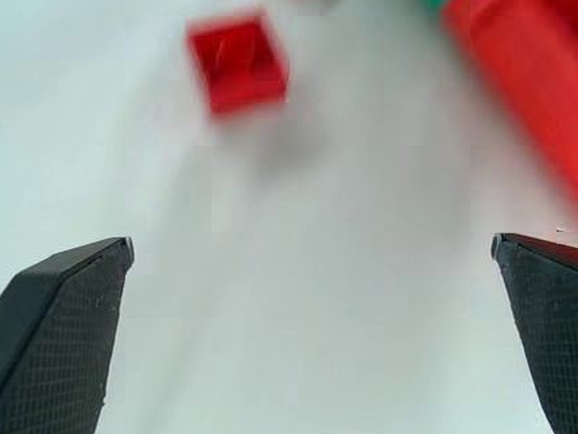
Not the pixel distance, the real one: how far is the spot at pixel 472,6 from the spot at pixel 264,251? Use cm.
11.8 cm or so.
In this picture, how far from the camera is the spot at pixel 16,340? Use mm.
Its depth is about 64 mm.
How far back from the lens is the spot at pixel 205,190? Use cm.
19.8 cm or so.
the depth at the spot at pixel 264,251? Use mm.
Close to 189 mm.
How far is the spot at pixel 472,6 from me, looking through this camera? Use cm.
About 19.6 cm from the camera.
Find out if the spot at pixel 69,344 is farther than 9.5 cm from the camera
No
